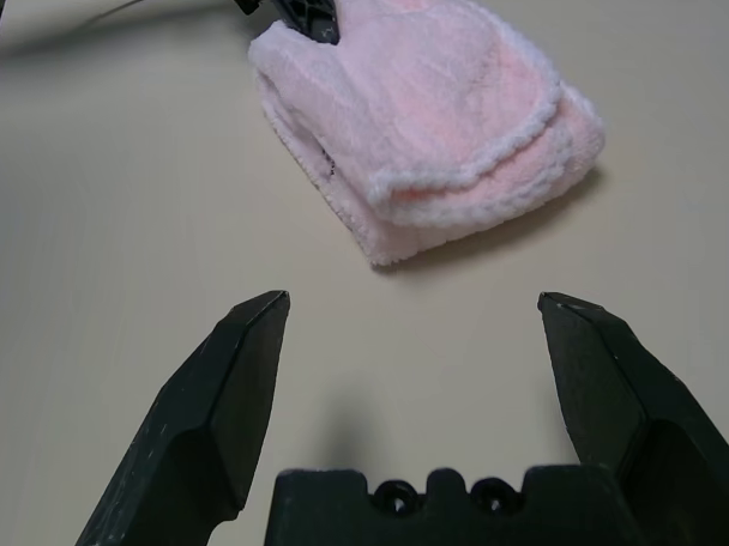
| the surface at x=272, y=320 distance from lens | 11 centimeters |
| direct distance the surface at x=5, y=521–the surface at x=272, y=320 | 10 centimeters |
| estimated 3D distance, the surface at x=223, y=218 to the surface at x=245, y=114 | 8 centimeters |
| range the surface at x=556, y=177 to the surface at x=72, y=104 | 26 centimeters |
